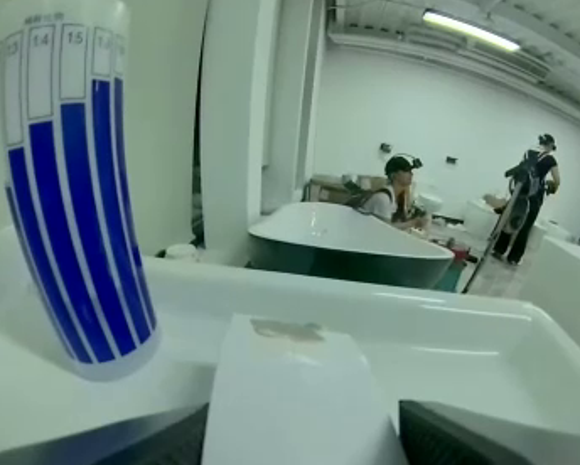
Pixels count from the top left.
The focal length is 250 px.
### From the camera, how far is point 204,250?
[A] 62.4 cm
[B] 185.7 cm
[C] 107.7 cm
C

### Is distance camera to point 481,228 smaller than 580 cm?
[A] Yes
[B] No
A

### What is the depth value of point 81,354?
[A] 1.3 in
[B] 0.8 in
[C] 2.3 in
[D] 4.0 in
D

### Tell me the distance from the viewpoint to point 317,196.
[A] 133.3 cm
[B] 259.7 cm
B

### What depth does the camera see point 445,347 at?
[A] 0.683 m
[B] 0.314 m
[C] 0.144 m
C

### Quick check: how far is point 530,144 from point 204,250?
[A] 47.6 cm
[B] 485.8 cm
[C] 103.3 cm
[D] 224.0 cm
B

